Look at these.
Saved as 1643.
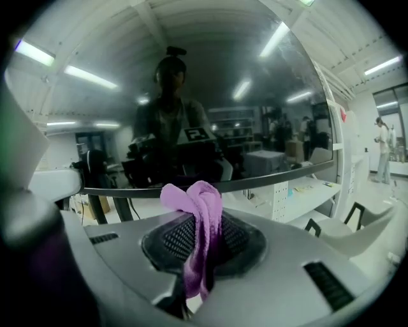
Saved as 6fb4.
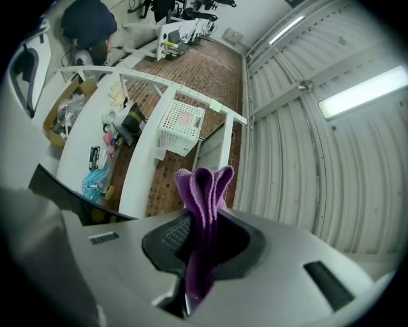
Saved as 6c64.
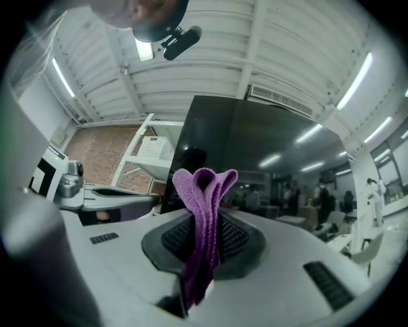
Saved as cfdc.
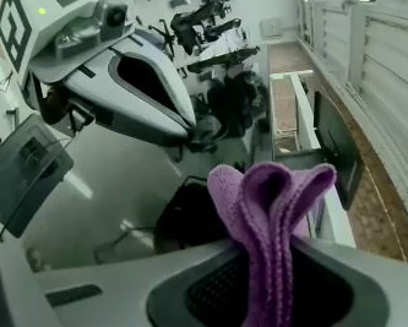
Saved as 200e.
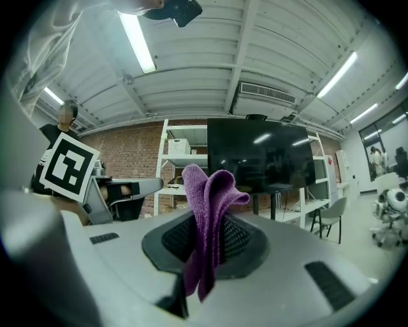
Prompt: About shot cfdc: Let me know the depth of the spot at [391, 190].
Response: 86.5 cm

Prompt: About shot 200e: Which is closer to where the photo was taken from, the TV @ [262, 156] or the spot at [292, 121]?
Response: the TV @ [262, 156]

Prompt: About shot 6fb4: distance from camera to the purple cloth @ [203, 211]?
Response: 8.6 cm

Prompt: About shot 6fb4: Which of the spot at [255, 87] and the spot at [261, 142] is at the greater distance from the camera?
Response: the spot at [255, 87]

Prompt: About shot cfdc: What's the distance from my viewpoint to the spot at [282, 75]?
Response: 121.9 cm

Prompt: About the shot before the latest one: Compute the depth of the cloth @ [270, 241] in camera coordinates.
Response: 8.4 cm

